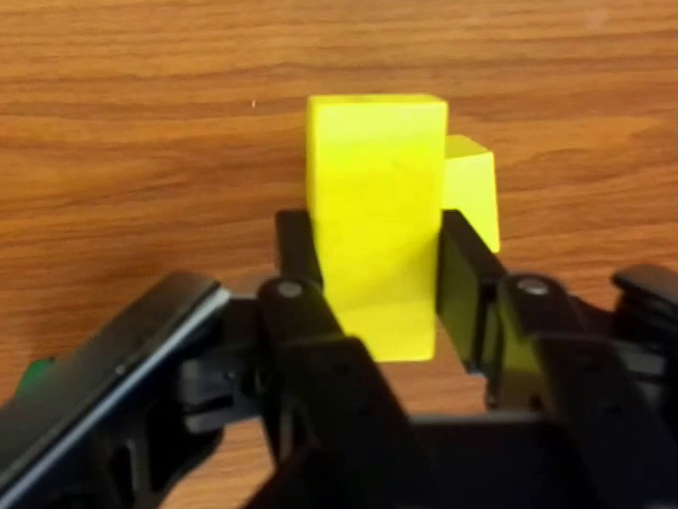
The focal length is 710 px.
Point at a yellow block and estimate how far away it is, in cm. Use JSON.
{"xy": [377, 134], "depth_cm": 15.5}
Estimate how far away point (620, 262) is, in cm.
30.9
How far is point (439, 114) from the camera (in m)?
0.154
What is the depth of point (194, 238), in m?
0.296
